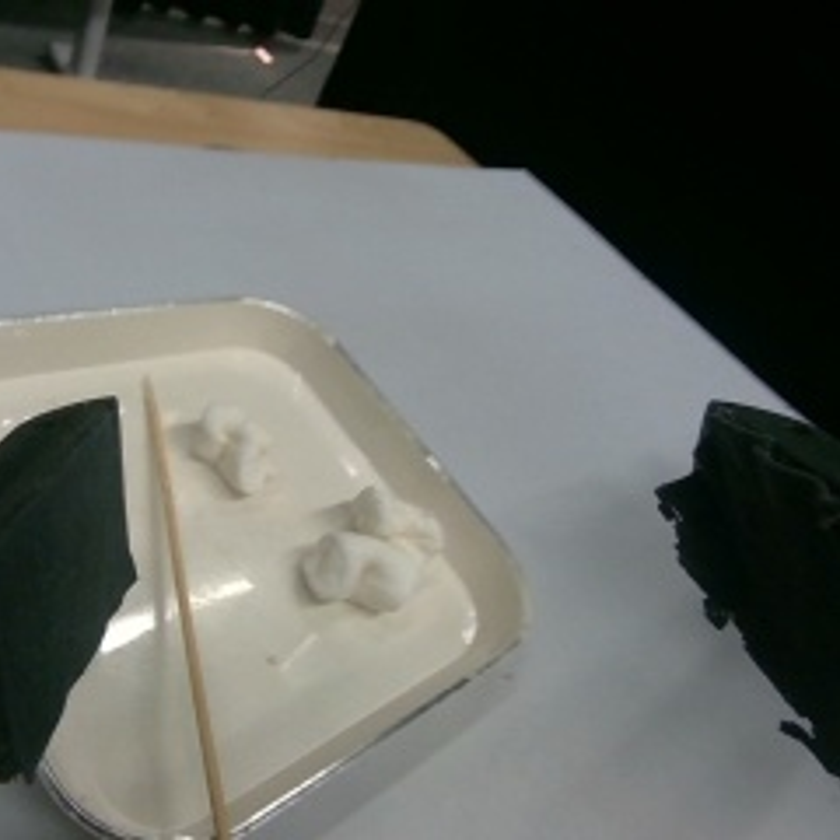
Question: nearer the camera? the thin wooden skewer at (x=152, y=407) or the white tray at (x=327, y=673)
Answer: the white tray

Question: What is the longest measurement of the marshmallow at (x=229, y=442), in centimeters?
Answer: 2.6 cm

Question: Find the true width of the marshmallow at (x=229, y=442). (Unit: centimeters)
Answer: 1.7 cm

